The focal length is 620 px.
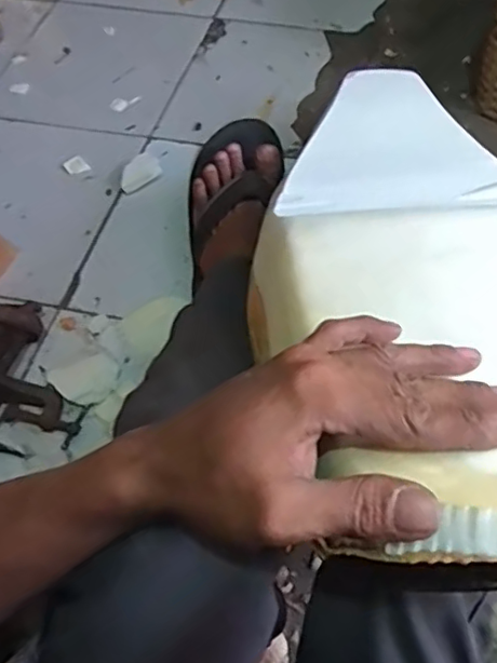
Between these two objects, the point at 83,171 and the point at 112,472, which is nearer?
the point at 112,472

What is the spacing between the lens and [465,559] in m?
0.24

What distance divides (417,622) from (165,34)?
990 mm

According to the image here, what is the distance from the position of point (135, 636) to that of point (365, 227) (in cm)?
28.7

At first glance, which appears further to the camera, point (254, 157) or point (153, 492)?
point (254, 157)

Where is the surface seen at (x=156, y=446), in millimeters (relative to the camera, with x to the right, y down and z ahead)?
(-37, 49, 285)

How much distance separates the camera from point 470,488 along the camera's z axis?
24.6 centimetres

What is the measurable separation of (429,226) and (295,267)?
106 millimetres

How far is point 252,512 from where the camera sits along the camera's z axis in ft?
0.81

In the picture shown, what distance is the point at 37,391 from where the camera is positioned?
749mm

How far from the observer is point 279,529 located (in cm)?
24.1

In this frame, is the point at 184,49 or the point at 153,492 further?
the point at 184,49

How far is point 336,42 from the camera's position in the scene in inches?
38.66

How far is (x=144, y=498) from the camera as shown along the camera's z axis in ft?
0.91

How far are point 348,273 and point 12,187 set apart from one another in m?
0.65

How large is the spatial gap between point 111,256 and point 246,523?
63.3 cm

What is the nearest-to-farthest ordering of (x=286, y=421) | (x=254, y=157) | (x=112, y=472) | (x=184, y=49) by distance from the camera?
(x=286, y=421)
(x=112, y=472)
(x=254, y=157)
(x=184, y=49)

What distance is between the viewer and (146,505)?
0.28 metres

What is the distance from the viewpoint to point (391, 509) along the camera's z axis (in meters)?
0.24

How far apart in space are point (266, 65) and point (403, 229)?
0.66 meters

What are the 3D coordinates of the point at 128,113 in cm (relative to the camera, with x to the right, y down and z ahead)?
(-17.5, -33.0, 95.6)

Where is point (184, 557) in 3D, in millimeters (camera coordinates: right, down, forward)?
(-27, 102, 304)

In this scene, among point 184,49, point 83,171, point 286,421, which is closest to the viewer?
point 286,421
